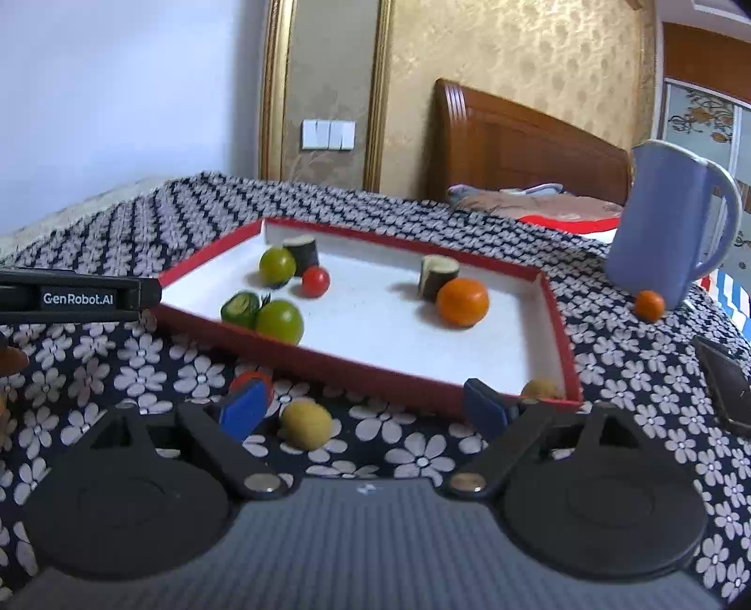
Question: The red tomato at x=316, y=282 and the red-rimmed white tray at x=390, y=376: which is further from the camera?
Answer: the red tomato

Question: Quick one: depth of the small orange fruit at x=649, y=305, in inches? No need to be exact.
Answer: Roughly 13 inches.

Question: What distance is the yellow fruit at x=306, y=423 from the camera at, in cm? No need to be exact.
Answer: It's about 17 centimeters away.

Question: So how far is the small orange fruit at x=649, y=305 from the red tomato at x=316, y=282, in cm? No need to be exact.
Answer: Close to 39 centimeters.

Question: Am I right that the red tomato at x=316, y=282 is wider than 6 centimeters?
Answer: No

